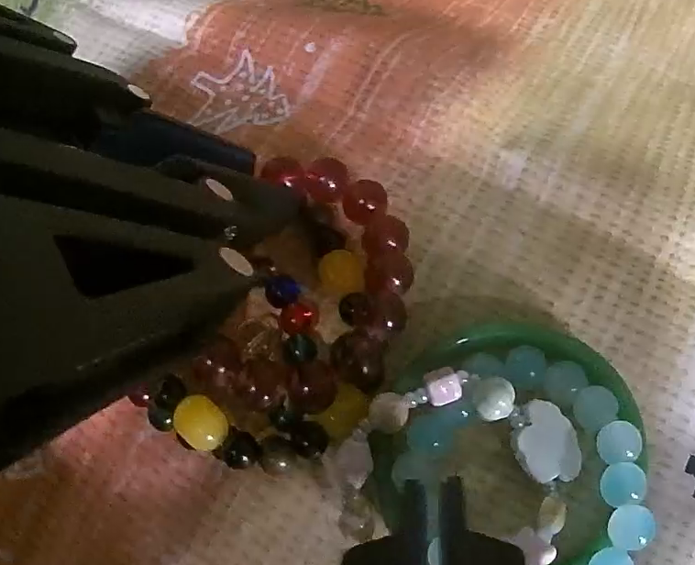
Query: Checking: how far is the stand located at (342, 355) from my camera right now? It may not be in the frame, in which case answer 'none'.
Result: none
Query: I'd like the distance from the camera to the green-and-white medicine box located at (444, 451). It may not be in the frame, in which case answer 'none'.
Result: none
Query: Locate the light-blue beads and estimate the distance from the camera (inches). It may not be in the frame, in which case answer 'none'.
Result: (625, 481), 4.6 inches
